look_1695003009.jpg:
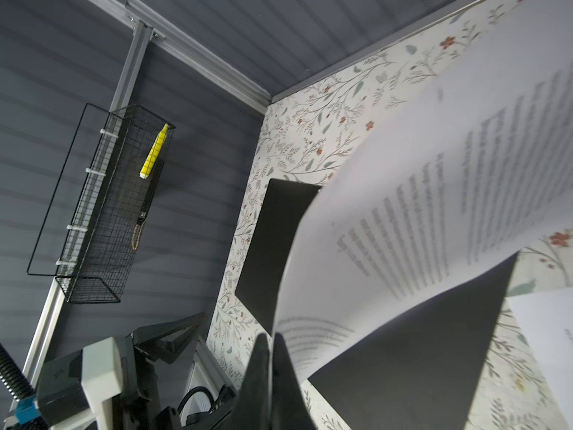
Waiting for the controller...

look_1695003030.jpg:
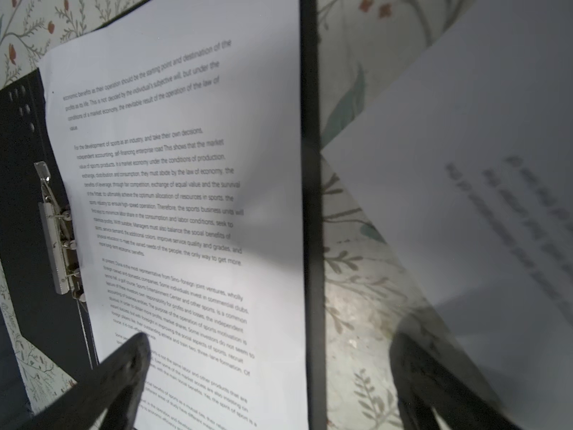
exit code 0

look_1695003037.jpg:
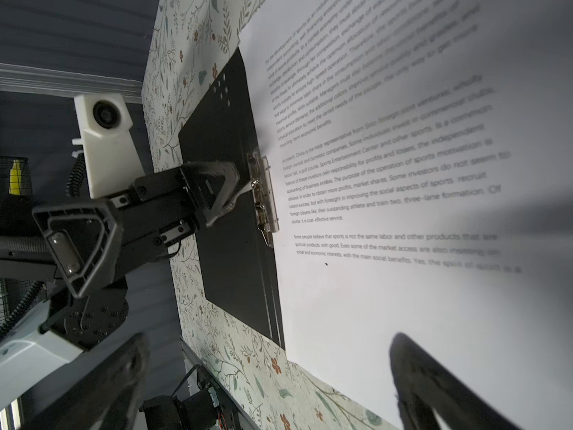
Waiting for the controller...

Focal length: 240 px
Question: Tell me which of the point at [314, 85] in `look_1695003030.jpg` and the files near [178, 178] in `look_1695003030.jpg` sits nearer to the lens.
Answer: point at [314, 85] in `look_1695003030.jpg`

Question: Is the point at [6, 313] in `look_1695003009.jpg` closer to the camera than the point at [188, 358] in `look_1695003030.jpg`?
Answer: No.

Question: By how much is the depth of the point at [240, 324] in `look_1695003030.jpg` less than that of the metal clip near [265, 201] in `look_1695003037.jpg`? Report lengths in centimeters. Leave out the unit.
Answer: 12

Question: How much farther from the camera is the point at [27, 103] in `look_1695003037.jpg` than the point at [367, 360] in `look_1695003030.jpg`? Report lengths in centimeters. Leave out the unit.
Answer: 47

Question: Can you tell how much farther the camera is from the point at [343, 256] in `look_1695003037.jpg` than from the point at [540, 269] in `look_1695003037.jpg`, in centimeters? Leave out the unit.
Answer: 8

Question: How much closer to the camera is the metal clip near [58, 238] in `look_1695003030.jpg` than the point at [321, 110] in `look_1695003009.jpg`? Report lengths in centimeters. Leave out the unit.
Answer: 38

